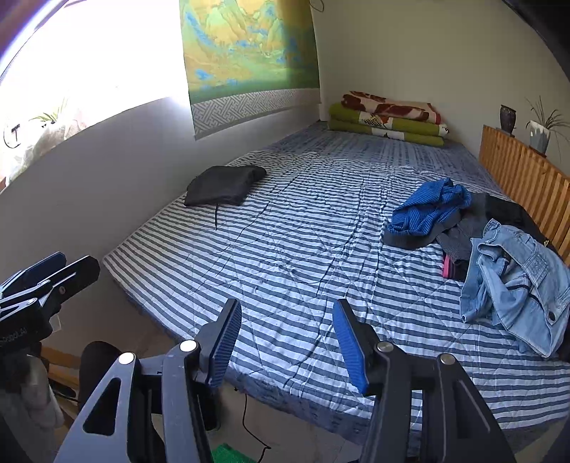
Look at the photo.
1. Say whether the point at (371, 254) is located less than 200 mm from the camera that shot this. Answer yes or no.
No
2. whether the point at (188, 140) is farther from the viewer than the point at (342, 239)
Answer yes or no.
Yes
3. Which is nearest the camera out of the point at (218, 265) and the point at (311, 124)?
The point at (218, 265)
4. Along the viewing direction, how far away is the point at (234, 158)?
1084 mm
